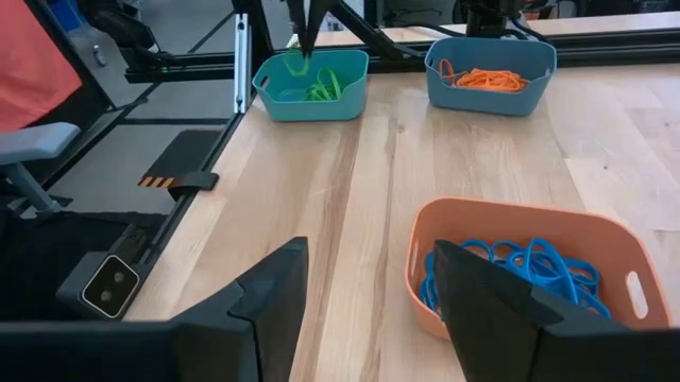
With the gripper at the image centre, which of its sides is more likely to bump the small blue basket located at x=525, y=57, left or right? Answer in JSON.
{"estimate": "right"}
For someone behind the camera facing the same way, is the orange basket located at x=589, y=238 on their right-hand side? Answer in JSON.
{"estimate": "yes"}
